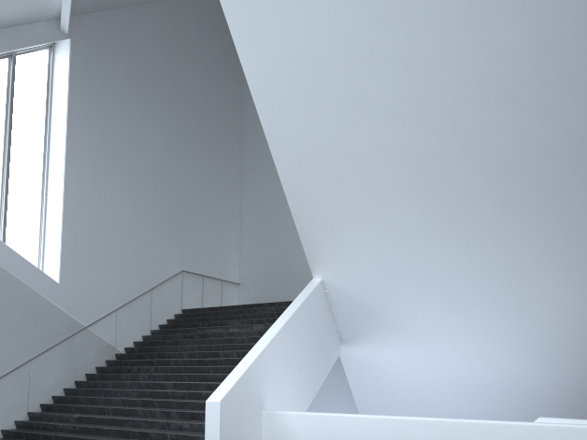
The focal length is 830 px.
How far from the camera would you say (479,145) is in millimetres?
11994

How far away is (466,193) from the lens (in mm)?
12861

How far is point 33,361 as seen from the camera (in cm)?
1749

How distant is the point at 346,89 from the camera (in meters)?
12.8

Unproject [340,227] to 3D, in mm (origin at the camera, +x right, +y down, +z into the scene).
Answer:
(873, 144, 15561)

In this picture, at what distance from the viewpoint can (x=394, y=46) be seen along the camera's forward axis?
11.6 m

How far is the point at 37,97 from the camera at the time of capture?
19275mm

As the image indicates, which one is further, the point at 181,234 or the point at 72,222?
the point at 181,234

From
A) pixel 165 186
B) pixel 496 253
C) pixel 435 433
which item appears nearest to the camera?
pixel 435 433

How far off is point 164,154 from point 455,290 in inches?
424

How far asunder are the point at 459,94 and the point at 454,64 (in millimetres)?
489

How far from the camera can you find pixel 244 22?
13075 mm

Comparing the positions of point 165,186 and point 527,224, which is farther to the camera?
point 165,186

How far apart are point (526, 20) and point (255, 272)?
1676cm

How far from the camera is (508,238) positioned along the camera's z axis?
1304 centimetres

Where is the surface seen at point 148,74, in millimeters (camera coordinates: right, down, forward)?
(-3951, -3955, 22519)

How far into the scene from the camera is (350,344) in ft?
61.4

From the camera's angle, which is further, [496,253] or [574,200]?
[496,253]

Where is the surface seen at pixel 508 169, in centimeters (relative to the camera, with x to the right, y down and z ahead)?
(303, -70, 1199)

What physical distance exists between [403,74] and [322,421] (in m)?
5.24

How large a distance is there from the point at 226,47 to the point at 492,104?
16657mm

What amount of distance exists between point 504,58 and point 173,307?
14.1m

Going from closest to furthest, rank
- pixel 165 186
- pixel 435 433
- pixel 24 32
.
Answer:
pixel 435 433
pixel 24 32
pixel 165 186
